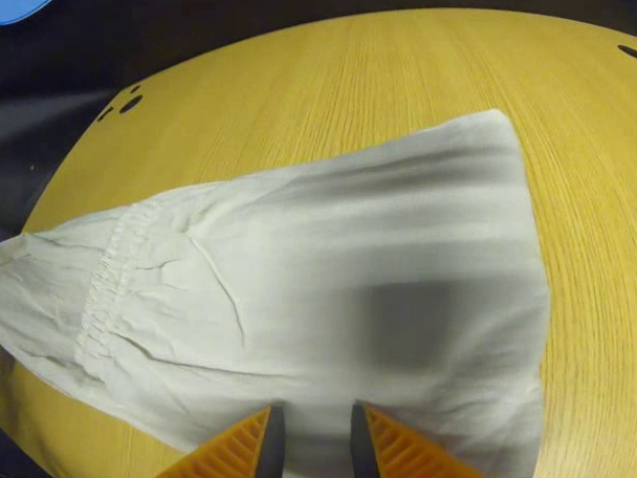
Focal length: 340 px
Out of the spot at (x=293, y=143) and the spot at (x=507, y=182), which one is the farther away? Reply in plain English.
Comparing how far the spot at (x=293, y=143) and the spot at (x=507, y=182) are from the camera, the farther is the spot at (x=293, y=143).

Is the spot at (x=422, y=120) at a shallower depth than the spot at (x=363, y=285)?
no

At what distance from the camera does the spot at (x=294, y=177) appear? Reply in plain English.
Looking through the camera, the spot at (x=294, y=177) is about 9 inches away.

